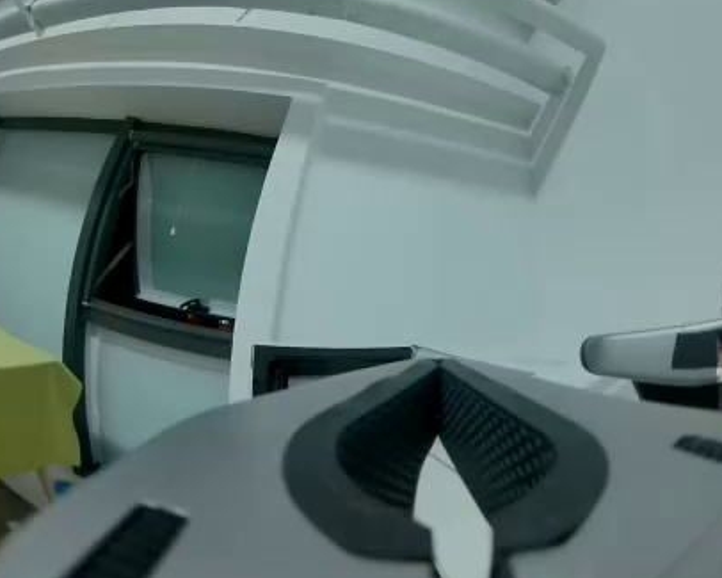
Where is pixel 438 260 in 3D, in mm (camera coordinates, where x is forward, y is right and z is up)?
(868, 255, 91)

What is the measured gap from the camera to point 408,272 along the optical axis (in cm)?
85.6

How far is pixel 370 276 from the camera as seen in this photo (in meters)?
0.844

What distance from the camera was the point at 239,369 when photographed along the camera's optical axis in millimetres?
736

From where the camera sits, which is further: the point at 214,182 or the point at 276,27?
the point at 214,182

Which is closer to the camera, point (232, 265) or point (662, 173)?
point (662, 173)

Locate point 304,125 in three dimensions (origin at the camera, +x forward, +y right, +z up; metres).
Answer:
(0.803, -0.211, 0.528)

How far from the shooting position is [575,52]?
561 mm

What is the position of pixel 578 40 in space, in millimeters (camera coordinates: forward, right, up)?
(450, 687, 819)

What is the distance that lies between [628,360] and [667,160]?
0.768m

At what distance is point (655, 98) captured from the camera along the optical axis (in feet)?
1.085

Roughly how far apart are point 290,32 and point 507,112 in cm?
96.5

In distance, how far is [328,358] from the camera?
55.0 cm

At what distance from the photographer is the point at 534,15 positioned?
1.444 feet

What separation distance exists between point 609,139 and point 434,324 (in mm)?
854

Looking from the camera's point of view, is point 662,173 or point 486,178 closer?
point 662,173

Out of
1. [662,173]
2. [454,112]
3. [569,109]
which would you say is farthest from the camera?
[454,112]

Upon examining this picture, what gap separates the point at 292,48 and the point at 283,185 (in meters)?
0.551

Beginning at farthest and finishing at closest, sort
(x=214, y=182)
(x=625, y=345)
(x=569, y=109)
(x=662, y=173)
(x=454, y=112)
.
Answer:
(x=214, y=182)
(x=454, y=112)
(x=569, y=109)
(x=662, y=173)
(x=625, y=345)

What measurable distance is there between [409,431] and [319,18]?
3.983 ft

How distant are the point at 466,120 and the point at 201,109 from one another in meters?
1.095

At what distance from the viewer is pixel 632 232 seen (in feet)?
1.634

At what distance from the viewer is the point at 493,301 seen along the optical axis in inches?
34.52
